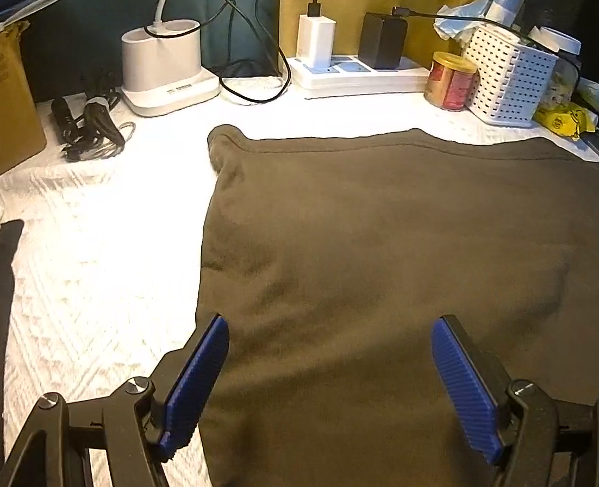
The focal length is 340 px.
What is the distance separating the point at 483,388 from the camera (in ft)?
0.228

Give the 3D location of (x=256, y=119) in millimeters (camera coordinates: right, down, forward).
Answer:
(-43, -117, 302)

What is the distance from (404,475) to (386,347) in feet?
0.213

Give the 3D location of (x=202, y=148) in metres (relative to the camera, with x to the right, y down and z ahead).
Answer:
(-0.082, -0.079, 0.265)

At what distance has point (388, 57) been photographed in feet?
1.131

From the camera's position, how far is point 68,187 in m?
0.219

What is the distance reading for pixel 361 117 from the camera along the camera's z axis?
1.055ft

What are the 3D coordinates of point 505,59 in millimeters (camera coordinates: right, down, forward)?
(228, -208, 282)

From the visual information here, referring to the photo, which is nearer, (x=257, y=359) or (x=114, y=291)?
(x=257, y=359)

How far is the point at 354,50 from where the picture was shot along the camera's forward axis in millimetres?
371

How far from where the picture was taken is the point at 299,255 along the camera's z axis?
0.601 feet

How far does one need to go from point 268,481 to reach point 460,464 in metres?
0.086

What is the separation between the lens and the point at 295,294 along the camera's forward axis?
0.169 m

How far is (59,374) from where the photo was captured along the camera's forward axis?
136 mm

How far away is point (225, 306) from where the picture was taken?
0.164 m

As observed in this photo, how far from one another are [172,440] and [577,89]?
0.605 m

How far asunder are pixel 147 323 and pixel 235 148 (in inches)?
5.64

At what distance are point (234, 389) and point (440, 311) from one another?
11.6 centimetres

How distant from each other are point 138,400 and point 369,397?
0.104m

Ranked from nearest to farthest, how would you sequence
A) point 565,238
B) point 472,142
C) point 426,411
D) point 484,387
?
point 484,387 < point 426,411 < point 565,238 < point 472,142

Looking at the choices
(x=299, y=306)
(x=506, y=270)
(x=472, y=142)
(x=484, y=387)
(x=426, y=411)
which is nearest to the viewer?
(x=484, y=387)

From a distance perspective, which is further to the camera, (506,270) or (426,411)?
(506,270)

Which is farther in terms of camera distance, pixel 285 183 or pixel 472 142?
pixel 472 142
